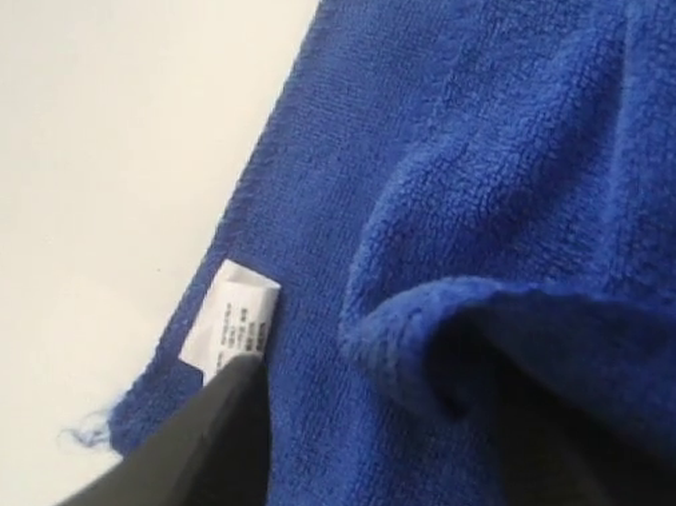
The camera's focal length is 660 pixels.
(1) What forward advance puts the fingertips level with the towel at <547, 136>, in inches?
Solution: 0.6 in.
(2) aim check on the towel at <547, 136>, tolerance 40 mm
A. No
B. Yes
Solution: A. No
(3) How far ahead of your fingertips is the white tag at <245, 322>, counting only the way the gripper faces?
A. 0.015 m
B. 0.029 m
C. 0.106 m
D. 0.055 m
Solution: B. 0.029 m
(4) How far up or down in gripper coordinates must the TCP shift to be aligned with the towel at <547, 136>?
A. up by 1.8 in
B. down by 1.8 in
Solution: A. up by 1.8 in
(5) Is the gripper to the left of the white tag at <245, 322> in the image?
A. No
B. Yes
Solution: A. No
